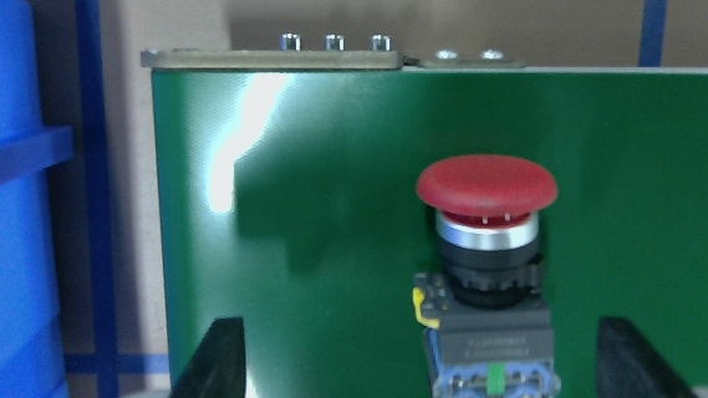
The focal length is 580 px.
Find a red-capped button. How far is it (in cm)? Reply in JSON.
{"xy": [470, 184], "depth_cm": 17.5}
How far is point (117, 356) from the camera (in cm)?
26.7
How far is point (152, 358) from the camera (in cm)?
26.7
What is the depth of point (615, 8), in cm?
24.8
